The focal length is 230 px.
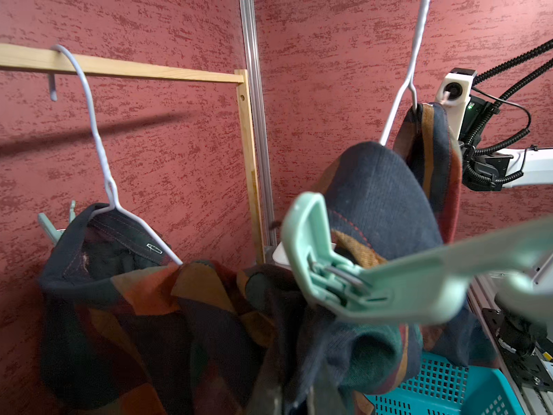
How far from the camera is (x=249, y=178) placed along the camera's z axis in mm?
549

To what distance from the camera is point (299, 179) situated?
3.034 feet

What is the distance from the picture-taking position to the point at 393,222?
9.8cm

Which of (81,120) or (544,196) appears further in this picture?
(544,196)

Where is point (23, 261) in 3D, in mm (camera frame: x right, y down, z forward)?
(-320, 64, 321)

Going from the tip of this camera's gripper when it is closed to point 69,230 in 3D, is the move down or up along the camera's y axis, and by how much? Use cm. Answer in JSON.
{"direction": "up", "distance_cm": 2.9}

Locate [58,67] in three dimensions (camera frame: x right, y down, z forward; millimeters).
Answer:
(-157, -95, 180)

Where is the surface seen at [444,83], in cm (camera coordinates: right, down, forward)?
(22.0, -15.1, 28.6)

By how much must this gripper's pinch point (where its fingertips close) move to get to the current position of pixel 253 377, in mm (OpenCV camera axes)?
(-17, 18, 6)

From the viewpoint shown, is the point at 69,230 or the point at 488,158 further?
the point at 488,158

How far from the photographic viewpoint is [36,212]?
1.073 feet

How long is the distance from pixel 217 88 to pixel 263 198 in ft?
1.445

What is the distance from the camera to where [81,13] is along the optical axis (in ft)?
1.156

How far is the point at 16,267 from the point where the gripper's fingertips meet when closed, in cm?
39.8

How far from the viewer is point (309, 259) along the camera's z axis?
71 millimetres

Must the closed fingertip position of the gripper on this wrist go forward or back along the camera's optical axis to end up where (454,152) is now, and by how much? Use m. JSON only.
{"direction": "forward", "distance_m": 0.071}

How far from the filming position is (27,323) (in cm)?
33.0

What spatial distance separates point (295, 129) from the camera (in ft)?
2.808

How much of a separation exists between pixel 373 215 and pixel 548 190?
944 millimetres

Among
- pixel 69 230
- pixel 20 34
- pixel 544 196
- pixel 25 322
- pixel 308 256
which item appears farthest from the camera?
pixel 544 196

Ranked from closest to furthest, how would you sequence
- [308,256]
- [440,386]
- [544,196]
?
[308,256] → [440,386] → [544,196]

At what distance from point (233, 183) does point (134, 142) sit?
0.347 m

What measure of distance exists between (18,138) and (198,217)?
349mm

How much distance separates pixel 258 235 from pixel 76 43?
45.2 centimetres

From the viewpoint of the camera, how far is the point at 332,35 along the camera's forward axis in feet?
2.302

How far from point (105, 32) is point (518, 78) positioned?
93.9cm

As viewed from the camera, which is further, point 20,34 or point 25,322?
point 25,322
